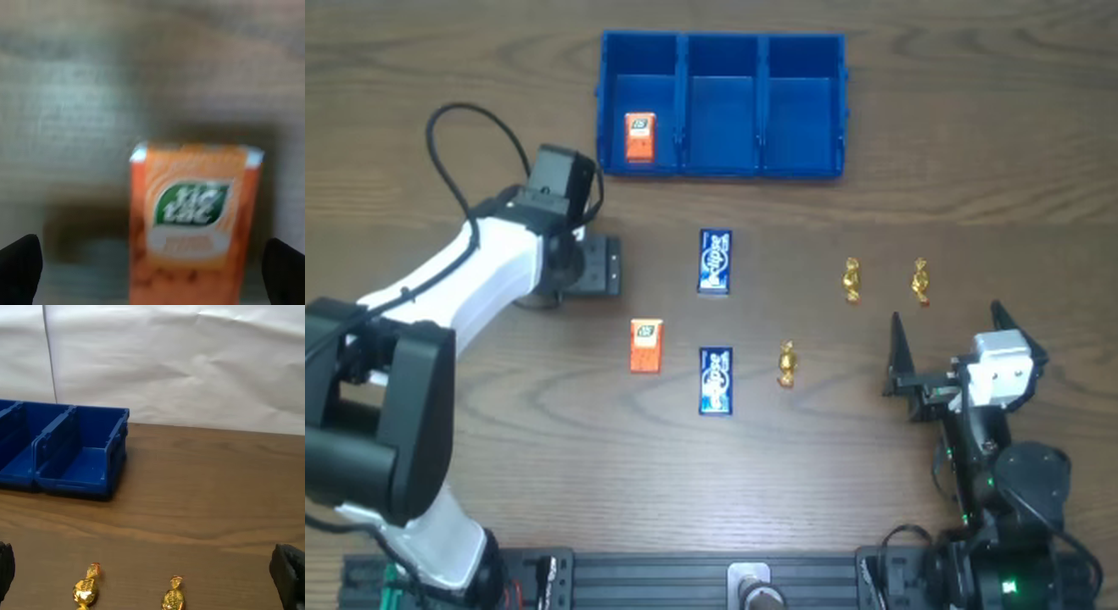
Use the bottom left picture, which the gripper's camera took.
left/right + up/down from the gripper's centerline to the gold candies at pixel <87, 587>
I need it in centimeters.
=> 5.6 cm to the left, 15.5 cm down.
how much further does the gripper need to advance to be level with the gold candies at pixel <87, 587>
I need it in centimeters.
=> Approx. 9.8 cm.
